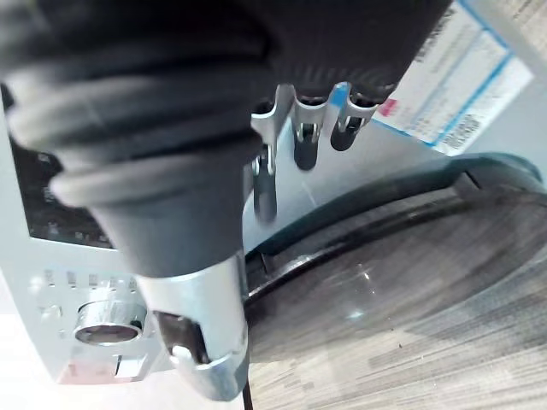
What's the z-distance of point 332,249 from the camera? (in millimeters) Return JSON.
=> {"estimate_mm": 176}
Would you say point 226,275 sits under 99 millimetres away from the camera? Return JSON.
=> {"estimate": true}
What distance is point 455,78 from the camera at? (in millimeters) Return JSON.
=> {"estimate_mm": 123}
Who is nearer to the camera, point 399,77 or point 459,135? Return JSON.
=> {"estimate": "point 399,77"}
Which of point 217,155 and point 440,367 is at the front, depth-wise? Return JSON.
=> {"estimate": "point 217,155"}
How far do you reckon point 332,249 is from point 459,135? (in millimeters) Return JSON.
=> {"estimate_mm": 102}
Checking: how far is point 399,77 from point 226,275? (in millimeters) Return JSON.
=> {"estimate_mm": 71}
